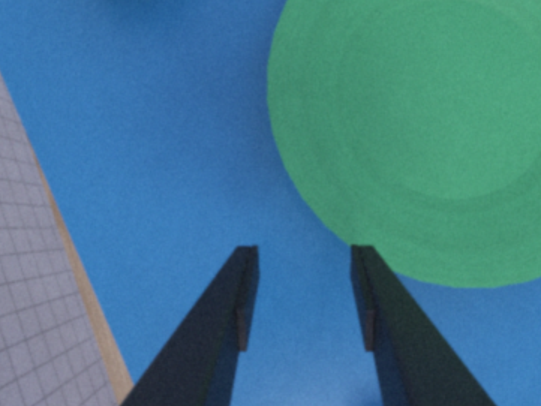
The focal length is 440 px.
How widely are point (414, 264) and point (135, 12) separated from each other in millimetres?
165

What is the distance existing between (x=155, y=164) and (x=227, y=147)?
0.107 ft

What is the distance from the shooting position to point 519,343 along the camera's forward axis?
0.608 ft

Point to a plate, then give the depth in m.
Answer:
[468,92], 0.187 m

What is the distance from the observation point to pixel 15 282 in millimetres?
697

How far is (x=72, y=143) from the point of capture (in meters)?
0.199

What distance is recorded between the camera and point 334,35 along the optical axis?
18.5cm

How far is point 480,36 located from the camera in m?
0.188

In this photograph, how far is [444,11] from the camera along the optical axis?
0.190 metres

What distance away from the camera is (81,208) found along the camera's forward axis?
0.197 metres

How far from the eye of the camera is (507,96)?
186 millimetres

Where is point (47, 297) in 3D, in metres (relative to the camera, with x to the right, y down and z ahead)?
(-0.372, 0.156, 0.761)

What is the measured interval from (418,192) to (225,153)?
0.283 ft

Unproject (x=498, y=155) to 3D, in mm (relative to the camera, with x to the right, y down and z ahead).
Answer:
(99, -21, 185)
